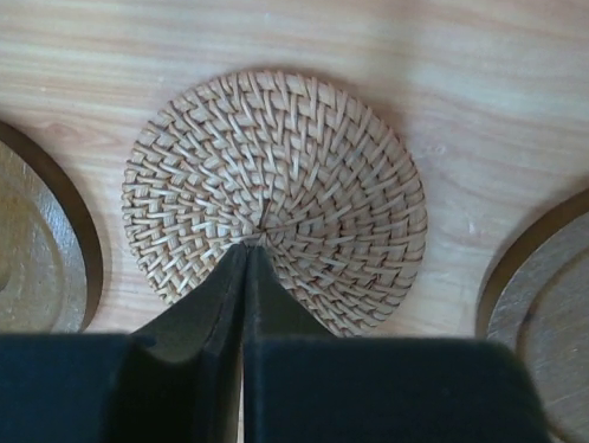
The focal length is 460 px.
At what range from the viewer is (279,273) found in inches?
5.99

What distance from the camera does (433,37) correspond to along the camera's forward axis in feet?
0.405

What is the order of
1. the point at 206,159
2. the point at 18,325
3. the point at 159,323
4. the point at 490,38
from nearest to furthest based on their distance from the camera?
the point at 159,323, the point at 490,38, the point at 206,159, the point at 18,325

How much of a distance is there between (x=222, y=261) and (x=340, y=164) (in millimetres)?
44

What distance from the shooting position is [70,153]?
0.155 meters

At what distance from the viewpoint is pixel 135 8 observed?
0.133 m

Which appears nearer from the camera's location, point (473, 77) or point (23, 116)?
point (473, 77)

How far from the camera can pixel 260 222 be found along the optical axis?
0.479 ft

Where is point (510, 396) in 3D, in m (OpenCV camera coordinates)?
(0.015, 0.012, 0.033)

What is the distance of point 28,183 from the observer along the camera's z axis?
153 millimetres

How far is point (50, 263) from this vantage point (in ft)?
0.542

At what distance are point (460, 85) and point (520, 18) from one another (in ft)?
0.071

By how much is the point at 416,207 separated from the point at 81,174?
114 millimetres

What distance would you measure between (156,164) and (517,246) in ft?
0.373

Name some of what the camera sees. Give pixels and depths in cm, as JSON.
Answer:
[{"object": "woven tan coaster", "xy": [283, 183], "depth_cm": 14.0}]

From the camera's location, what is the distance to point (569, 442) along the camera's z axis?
0.156 metres

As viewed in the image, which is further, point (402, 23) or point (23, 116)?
point (23, 116)

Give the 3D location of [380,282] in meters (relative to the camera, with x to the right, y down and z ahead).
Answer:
(0.027, 0.019, 0.149)
